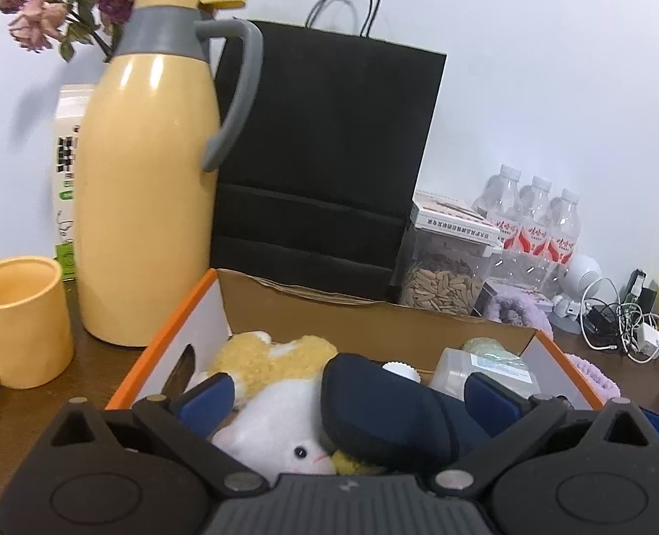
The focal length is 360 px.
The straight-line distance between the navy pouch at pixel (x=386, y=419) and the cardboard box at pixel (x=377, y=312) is sixteen centimetres.
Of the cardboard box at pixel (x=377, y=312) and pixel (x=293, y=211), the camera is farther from pixel (x=293, y=211).
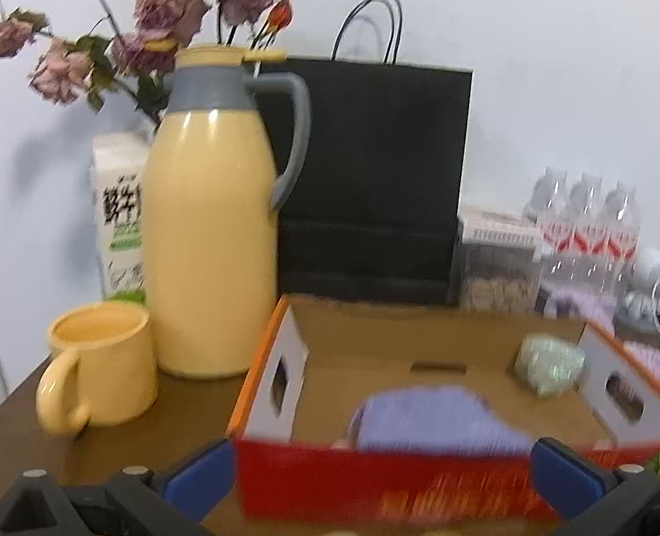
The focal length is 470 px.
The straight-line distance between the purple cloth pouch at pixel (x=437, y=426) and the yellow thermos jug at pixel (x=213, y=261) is twenty-four centimetres.
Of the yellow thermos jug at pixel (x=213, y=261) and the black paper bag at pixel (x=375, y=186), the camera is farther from the black paper bag.
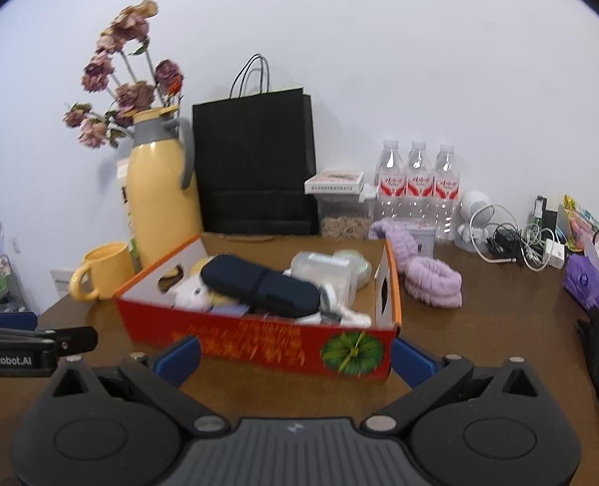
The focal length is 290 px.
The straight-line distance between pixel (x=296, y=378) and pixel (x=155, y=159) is forty-two centimetres.
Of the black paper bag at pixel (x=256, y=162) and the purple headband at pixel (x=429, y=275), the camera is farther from the black paper bag.
